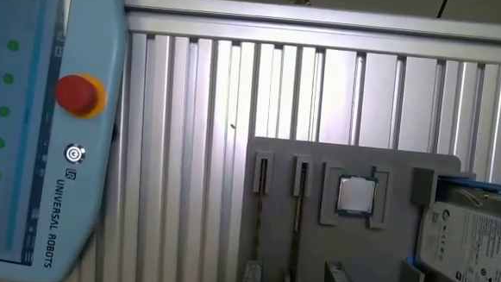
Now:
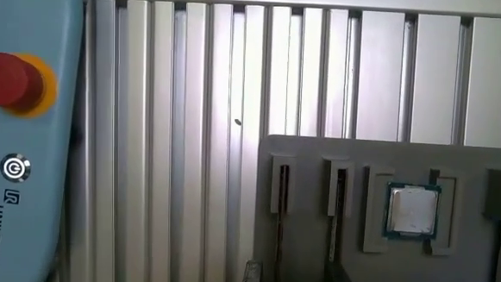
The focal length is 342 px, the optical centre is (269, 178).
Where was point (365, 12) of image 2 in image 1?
[328, 50]
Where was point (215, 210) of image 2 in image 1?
[213, 190]
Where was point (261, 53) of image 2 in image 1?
[251, 76]
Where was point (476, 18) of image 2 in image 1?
[408, 57]
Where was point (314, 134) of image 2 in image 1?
[288, 137]
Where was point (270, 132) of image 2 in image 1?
[255, 134]
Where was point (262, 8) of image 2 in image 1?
[253, 44]
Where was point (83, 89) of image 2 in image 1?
[120, 98]
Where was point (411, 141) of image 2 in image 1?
[359, 144]
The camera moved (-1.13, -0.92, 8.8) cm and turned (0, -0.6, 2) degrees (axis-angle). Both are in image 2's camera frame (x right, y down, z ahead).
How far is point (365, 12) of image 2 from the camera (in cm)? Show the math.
Same point in image 1: (328, 50)
Lens distortion: small
Corrected for the turn = (328, 50) rotated by (0, 0.6, -2) degrees = (327, 48)
Parallax in x = 327 - 365 = -38 px
Pixels from centre = 327 - 269 = 58 px
Depth = (focal length · move right - pixels from centre · move ahead) / parallax = (342 · (-1.13) - 58 · 8.8) / (-38) = (-386.46 - 510.4) / (-38) = -896.86 / (-38) = 23.6 cm
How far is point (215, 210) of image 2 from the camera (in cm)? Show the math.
Same point in image 1: (213, 190)
Lens distortion: small
Corrected for the turn = (213, 190) rotated by (0, 0.6, -2) degrees = (217, 192)
Parallax in y = 192 - 210 = -18 px
Pixels from centre = 192 - 178 = 14 px
Depth = (focal length · move down - pixels from centre · move ahead) / parallax = (342 · (-0.92) - 14 · 8.8) / (-18) = (-314.64 - 123.2) / (-18) = -437.84 / (-18) = 24.3 cm
